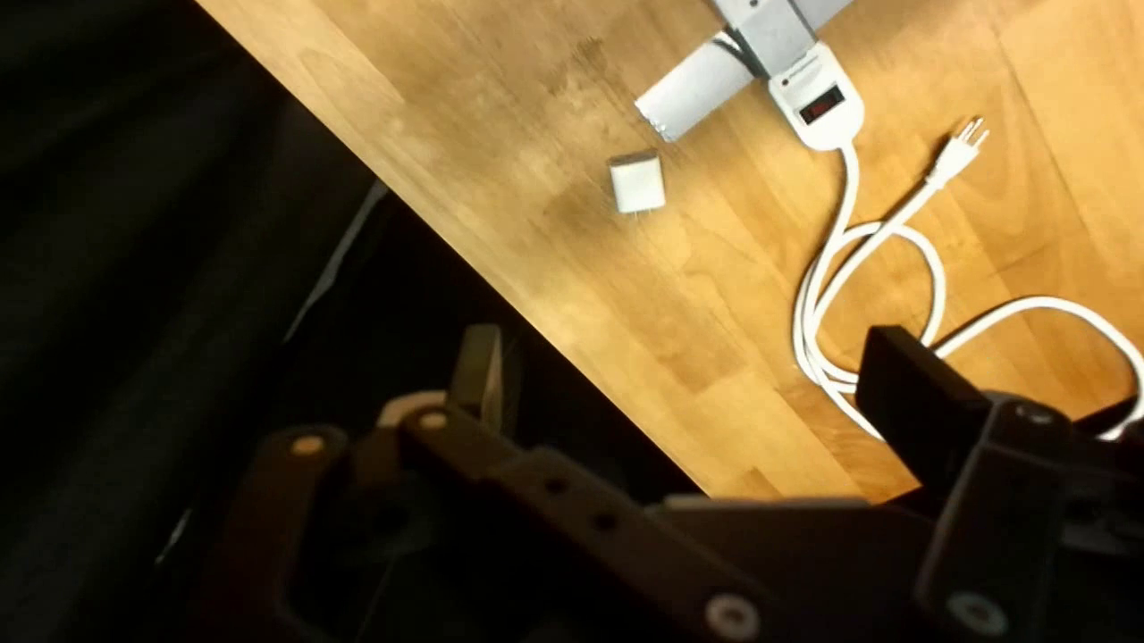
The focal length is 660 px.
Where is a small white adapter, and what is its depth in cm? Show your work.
Position in the image: (637, 183)
Endpoints: (633, 154), (642, 211)
Span in the image = sqrt((642 - 633)^2 + (211 - 154)^2) = 58 px
Physical span: about 4.8 cm
Distance from the camera = focal length * physical span / span in the image = 660 * 4.8 / 58 = 54.6 cm
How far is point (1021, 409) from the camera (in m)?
0.116
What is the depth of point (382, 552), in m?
0.113
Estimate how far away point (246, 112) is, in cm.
60.7
